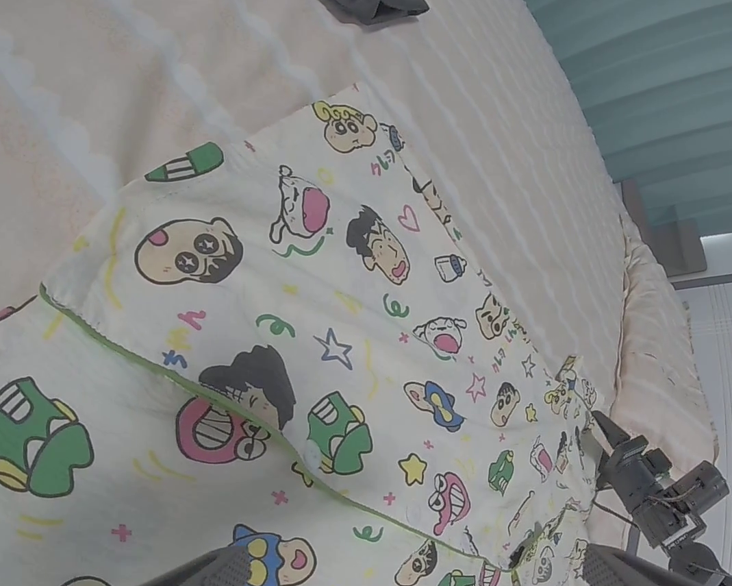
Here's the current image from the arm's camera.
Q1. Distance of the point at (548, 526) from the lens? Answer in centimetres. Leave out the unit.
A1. 31.6

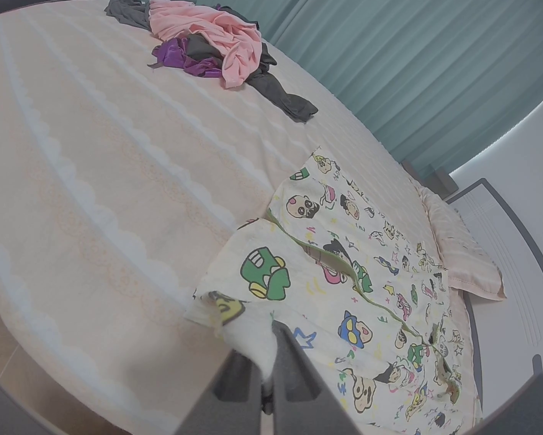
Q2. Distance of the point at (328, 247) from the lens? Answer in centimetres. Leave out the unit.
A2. 21.4

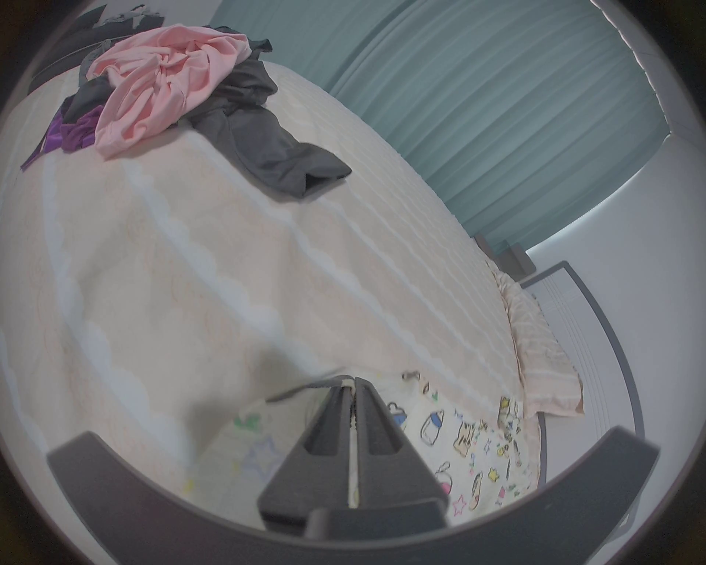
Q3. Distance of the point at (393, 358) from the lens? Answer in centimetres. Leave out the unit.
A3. 15.4

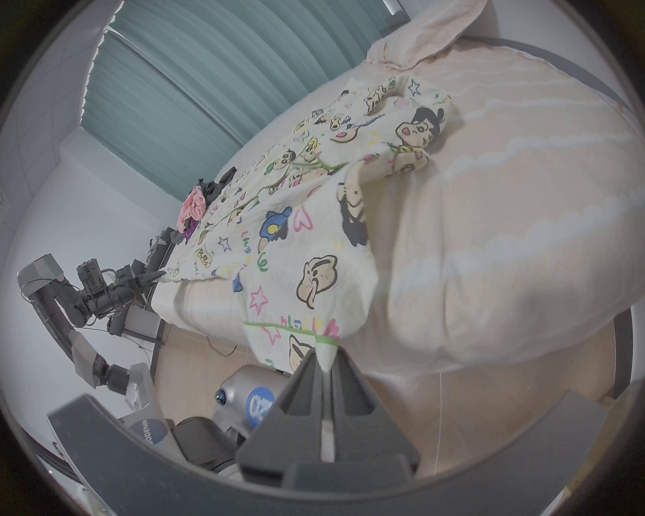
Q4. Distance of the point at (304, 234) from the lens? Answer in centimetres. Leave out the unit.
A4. 12.0

